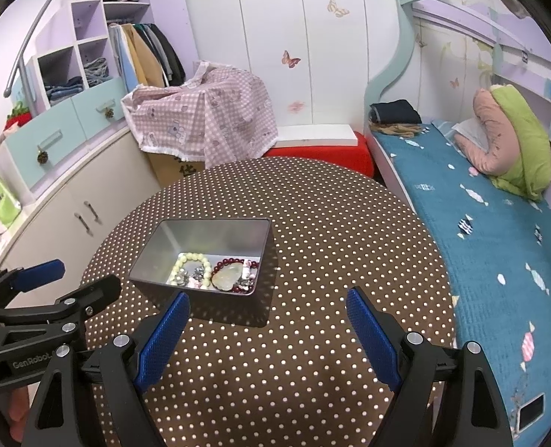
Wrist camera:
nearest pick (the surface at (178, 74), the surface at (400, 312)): surface at (400, 312)
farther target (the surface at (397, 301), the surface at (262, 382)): surface at (397, 301)
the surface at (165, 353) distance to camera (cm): 7
